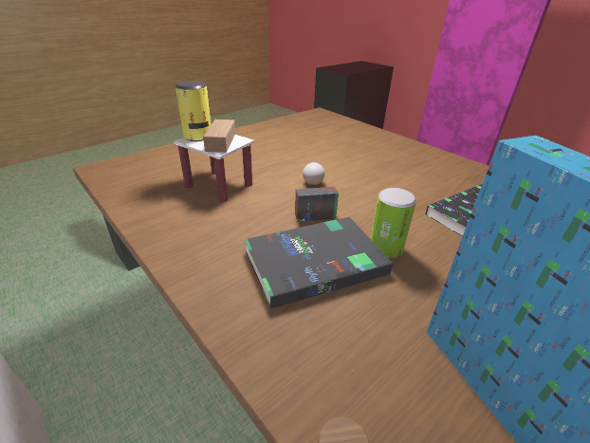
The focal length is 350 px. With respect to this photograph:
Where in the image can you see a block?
[219,136]

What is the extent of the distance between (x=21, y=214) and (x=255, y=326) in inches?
93.74

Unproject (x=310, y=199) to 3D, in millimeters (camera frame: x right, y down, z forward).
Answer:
(33, -46, 726)

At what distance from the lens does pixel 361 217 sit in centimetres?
77.4

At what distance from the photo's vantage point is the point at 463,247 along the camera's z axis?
420 millimetres

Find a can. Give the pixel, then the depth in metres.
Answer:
[393,220], 0.606 metres

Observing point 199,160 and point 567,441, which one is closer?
point 567,441

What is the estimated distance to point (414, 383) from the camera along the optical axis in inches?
17.87

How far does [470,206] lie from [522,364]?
0.472 m

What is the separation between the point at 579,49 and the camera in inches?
83.90

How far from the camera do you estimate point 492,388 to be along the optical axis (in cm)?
41.7

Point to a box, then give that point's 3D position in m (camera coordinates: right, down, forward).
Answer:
(316, 204), at (0.046, -0.037, 0.736)

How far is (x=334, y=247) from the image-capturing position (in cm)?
64.2

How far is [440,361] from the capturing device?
0.481 meters

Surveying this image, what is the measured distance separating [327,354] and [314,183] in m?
0.477

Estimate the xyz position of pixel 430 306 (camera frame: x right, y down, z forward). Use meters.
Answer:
(0.220, 0.139, 0.564)

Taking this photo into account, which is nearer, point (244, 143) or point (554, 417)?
point (554, 417)

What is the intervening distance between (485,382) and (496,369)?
0.108 ft

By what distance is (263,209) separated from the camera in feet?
2.599

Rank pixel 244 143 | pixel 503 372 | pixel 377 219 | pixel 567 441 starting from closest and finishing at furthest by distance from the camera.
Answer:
pixel 567 441
pixel 503 372
pixel 377 219
pixel 244 143
